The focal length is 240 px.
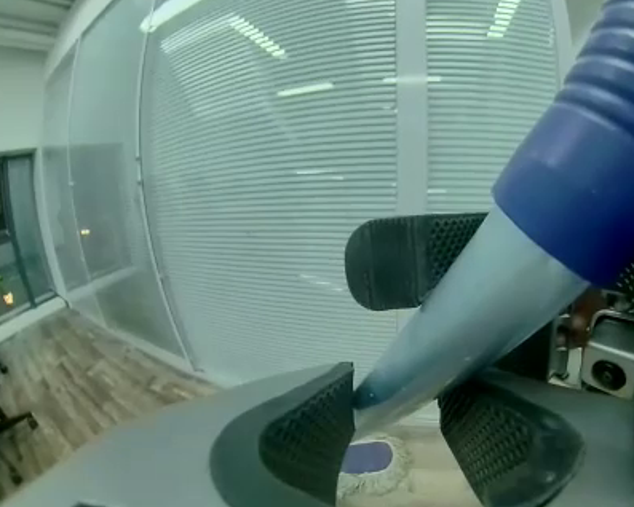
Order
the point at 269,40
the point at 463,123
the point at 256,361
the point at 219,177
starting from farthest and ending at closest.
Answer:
the point at 256,361
the point at 219,177
the point at 269,40
the point at 463,123

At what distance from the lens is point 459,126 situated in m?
0.535

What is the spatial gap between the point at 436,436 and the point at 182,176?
158.5cm

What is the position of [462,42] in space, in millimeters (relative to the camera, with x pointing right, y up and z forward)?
(361, 610, 455)

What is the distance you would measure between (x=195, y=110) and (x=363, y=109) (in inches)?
27.29

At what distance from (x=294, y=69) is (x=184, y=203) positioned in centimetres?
70.9

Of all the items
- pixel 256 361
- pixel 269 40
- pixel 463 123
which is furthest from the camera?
pixel 256 361

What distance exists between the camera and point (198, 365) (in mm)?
1455

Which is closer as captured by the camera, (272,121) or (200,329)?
(272,121)

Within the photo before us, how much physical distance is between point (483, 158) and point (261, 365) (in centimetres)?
127.3

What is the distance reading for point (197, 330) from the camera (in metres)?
1.310

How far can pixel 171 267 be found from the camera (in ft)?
4.015

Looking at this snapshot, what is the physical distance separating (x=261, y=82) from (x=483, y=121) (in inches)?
28.66

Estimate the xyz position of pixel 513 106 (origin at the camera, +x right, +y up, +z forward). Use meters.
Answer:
(0.514, 0.423, 0.449)

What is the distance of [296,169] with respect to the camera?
30.57 inches

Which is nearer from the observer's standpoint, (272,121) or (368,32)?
(368,32)

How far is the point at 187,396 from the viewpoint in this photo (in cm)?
134.1

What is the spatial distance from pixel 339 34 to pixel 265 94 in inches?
12.09

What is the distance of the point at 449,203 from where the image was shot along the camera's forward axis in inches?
23.94

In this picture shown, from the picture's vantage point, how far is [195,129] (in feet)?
3.003

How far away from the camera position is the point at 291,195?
81.0cm

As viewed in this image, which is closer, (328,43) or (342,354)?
(328,43)

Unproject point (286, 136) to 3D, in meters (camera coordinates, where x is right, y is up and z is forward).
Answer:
(-0.112, 0.376, 0.758)
